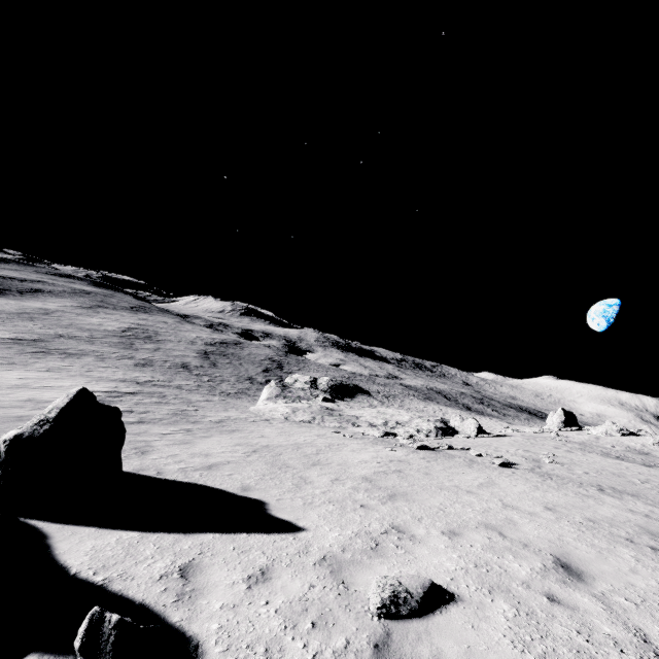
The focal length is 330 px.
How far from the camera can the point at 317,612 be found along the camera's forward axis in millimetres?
4055

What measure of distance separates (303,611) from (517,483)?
424 inches

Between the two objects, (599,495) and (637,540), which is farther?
(599,495)

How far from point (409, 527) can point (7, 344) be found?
196 ft

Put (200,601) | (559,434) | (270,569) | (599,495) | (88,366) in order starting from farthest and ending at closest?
(88,366) → (559,434) → (599,495) → (270,569) → (200,601)

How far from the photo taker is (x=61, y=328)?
209 ft

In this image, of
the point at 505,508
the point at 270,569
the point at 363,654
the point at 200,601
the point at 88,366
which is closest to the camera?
the point at 363,654

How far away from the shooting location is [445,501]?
9.05 meters

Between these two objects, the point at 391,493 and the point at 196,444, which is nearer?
the point at 391,493

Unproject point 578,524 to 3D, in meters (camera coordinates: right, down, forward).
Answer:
(5.94, 4.66, 7.87)

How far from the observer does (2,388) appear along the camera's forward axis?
22219 mm

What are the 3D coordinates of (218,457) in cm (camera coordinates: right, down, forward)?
(-407, 471, 1212)

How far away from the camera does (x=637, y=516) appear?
9000mm

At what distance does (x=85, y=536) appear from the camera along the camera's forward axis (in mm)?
5551

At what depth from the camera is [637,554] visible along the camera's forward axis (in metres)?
6.36

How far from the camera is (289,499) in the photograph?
8.20 meters

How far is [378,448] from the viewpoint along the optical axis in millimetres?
18047

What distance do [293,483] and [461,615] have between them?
621cm

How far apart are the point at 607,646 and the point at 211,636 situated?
4.46 m

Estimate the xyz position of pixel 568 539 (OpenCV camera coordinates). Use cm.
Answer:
(503, 440, 693)

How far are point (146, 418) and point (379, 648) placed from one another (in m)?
19.7

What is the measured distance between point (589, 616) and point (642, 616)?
29.9 inches
